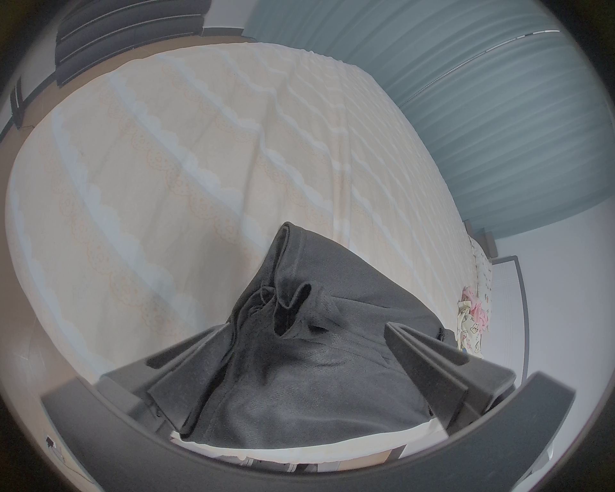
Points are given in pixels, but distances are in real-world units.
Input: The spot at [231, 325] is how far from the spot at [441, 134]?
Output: About 168.4 centimeters.
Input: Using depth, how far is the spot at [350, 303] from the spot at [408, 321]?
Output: About 13.1 centimeters.
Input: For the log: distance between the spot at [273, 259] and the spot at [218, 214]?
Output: About 5.5 centimeters.
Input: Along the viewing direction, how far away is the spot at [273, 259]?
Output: About 12.9 centimeters.
